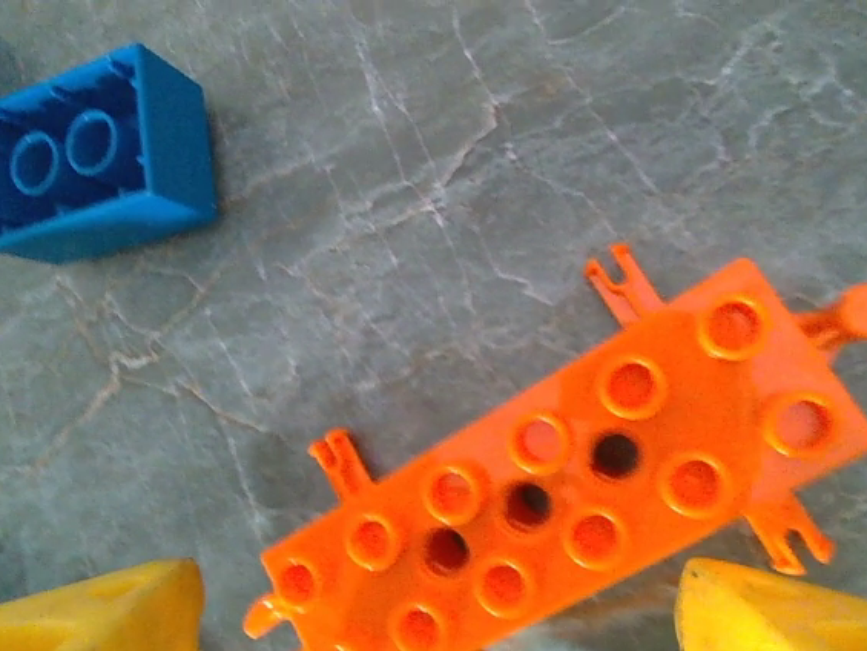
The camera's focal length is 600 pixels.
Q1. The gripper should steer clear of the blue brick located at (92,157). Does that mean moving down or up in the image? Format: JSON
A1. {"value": "down"}

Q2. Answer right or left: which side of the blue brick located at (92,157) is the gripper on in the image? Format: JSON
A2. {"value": "right"}

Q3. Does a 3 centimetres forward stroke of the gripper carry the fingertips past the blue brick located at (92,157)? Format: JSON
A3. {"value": false}

